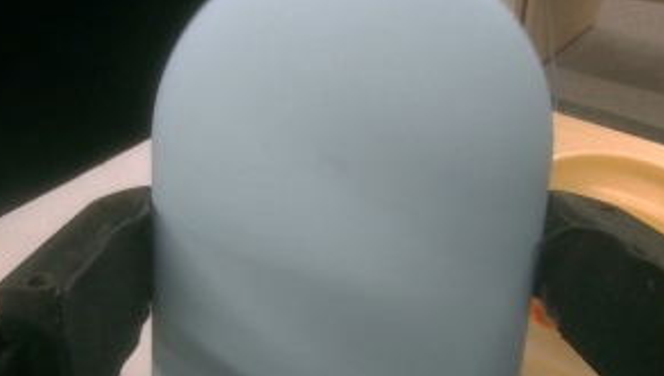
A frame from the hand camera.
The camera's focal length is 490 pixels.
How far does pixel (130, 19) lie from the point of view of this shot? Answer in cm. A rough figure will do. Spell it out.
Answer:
one hundred six centimetres
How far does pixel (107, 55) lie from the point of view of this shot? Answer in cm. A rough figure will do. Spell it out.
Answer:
one hundred three centimetres
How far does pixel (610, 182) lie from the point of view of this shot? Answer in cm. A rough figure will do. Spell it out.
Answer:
twenty-five centimetres
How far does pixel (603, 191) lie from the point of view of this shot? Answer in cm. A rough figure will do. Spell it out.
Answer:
twenty-six centimetres
